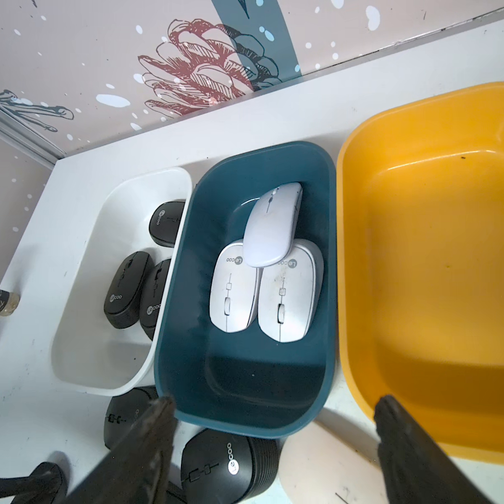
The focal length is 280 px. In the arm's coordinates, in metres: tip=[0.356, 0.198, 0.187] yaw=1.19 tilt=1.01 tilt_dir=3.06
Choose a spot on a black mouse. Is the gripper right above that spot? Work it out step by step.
Black mouse: at (156, 279)
Going straight down, the gripper lands at: (363, 409)
Error right in the image: about -0.228 m
Error up in the image: about 0.130 m
Image right, in the arm's axes = (cos(yaw), sin(yaw)) = (cos(1.19), sin(1.19)) = (0.372, 0.928)
Image up, in the arm's axes = (-sin(yaw), cos(yaw)) = (-0.928, 0.372)
Move = error right * image right + error up * image up = -0.228 * (0.372, 0.928) + 0.130 * (-0.928, 0.372) = (-0.205, -0.163) m
Goal = tip + move = (0.356, 0.198) + (-0.205, -0.163) = (0.151, 0.035) m
Length of the move = sqrt((-0.205)^2 + (-0.163)^2) = 0.262 m
Lined up (within 0.02 m)? 0.262 >= 0.02, so no
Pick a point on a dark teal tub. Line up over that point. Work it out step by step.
Dark teal tub: at (245, 384)
Going straight down, the gripper lands at: (363, 409)
Error right in the image: about -0.110 m
Error up in the image: about 0.019 m
Image right, in the arm's axes = (cos(yaw), sin(yaw)) = (cos(1.19), sin(1.19)) = (0.372, 0.928)
Image up, in the arm's axes = (-sin(yaw), cos(yaw)) = (-0.928, 0.372)
Move = error right * image right + error up * image up = -0.110 * (0.372, 0.928) + 0.019 * (-0.928, 0.372) = (-0.059, -0.095) m
Goal = tip + move = (0.356, 0.198) + (-0.059, -0.095) = (0.297, 0.103) m
Length of the move = sqrt((-0.059)^2 + (-0.095)^2) = 0.112 m
Lined up already (within 0.02 m)? 0.112 >= 0.02, so no
